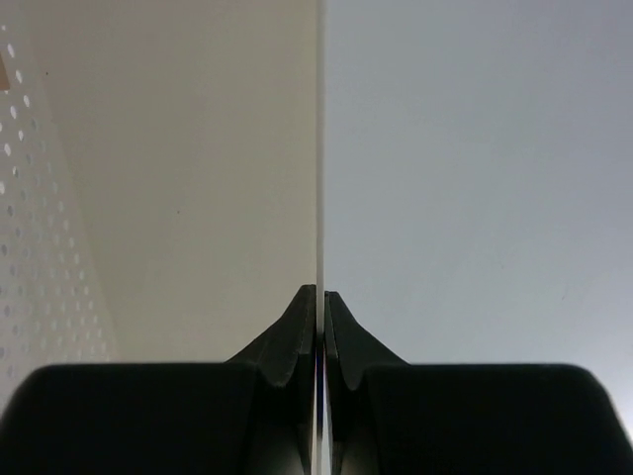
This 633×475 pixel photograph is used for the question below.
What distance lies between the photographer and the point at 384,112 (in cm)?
51.3

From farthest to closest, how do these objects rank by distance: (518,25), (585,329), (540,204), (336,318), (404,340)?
(585,329) > (404,340) > (540,204) > (518,25) > (336,318)

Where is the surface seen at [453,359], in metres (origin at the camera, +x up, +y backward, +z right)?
(-0.207, -0.685, 0.229)

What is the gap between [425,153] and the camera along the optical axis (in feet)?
1.768

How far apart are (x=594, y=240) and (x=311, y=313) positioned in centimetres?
67.6

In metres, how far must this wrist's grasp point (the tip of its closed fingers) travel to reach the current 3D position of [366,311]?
0.485

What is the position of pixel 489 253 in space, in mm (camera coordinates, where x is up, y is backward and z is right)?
(-18, -609, 259)

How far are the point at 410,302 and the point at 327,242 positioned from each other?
6.91 inches

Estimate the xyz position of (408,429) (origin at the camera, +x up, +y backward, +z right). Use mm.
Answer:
(-15, -30, 7)

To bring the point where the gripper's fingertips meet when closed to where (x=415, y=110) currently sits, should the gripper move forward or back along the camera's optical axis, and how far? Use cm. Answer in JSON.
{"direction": "forward", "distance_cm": 37.1}

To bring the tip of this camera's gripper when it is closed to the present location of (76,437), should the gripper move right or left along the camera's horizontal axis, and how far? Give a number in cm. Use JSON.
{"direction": "left", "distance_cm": 1.6}

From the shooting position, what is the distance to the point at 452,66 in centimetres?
50.3

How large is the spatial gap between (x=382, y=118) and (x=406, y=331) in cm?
34.3

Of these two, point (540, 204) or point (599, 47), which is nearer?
point (599, 47)

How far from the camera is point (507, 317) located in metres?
0.664

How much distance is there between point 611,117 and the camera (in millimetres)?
543

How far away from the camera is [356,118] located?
1.664 feet

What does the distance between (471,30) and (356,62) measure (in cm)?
15.3

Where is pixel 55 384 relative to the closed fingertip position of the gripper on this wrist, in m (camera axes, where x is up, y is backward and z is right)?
(0.009, 0.116, -0.020)

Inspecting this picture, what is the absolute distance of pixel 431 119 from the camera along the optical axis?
52.5 cm

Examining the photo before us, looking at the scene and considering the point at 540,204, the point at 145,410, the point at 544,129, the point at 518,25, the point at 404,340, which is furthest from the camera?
the point at 404,340

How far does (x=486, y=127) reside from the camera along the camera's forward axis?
1.741 ft

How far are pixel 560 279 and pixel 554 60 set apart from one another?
1.133 ft

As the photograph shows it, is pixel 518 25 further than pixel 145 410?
Yes

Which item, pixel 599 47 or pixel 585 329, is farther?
pixel 585 329

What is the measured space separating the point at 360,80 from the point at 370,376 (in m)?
0.509

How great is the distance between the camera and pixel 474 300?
0.640m
